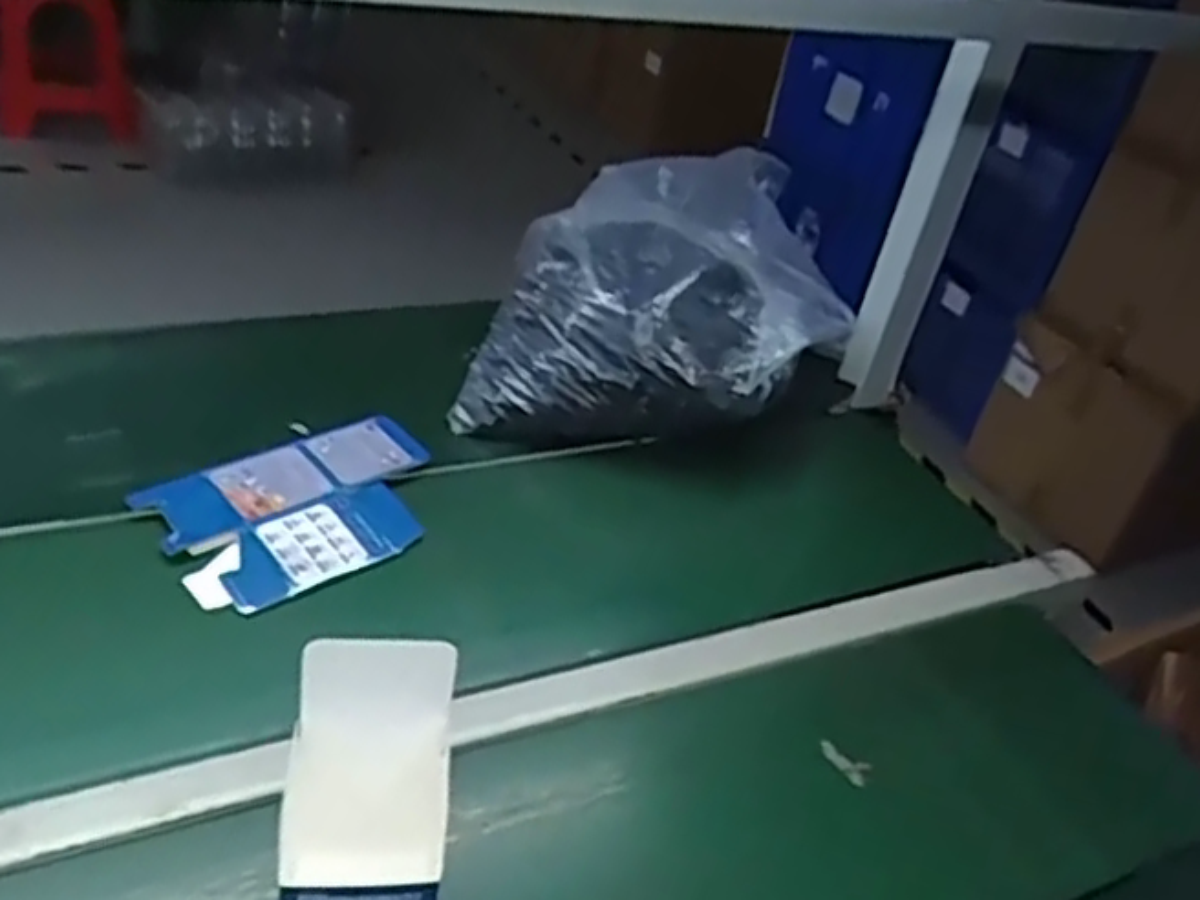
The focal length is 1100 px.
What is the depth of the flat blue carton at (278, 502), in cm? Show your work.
Edge pixels: (162, 547), (430, 458)
Physical size: about 23.4 cm
Apparent size = sqrt((430 - 162)^2 + (547 - 458)^2) = 282 px
Distance = focal length * physical size / apparent size = 1100 * 23.4 / 282 = 91.3 cm
